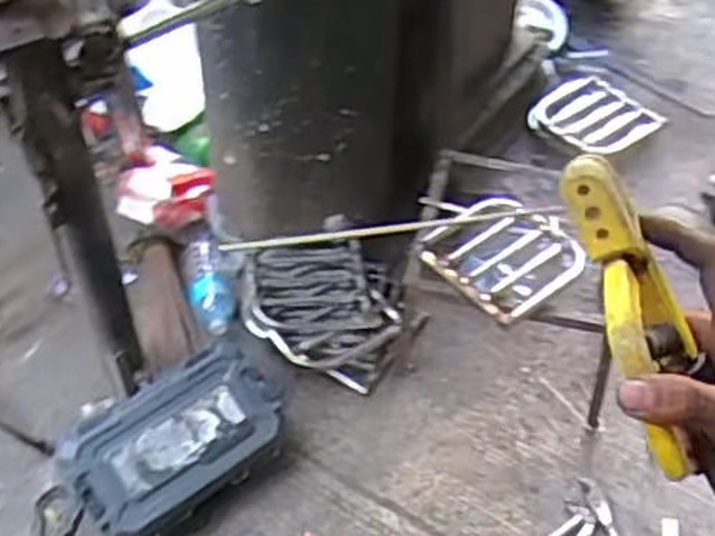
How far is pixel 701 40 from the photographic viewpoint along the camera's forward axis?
2.64m

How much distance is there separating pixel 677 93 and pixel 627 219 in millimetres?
2118

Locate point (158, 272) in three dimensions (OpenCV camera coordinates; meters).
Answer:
(-0.429, 0.009, 1.992)

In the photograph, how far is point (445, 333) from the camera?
6.278 ft

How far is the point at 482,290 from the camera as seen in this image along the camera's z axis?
1.63 meters

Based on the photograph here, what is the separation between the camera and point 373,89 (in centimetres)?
181.1

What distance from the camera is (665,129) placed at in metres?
2.31

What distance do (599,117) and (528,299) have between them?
910mm

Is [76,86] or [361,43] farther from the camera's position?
[361,43]

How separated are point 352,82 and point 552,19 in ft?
3.39

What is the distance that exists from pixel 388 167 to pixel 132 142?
1.953 ft

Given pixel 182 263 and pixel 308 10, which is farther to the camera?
pixel 182 263

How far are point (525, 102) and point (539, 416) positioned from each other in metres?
0.85

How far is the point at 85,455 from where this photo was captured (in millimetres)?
1537

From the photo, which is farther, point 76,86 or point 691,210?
point 691,210

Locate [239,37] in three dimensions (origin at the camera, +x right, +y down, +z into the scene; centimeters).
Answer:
(-20.1, -39.1, 159.6)

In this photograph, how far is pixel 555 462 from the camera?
1.74m

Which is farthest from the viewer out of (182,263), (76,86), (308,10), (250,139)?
(182,263)

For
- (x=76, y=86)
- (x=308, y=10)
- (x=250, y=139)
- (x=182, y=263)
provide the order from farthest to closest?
(x=182, y=263) → (x=250, y=139) → (x=308, y=10) → (x=76, y=86)

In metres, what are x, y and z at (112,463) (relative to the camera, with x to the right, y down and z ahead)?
(-0.411, 0.328, 1.537)

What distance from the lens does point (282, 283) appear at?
188.9 cm

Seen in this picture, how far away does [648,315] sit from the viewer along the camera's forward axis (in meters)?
0.53

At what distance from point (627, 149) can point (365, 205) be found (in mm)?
696
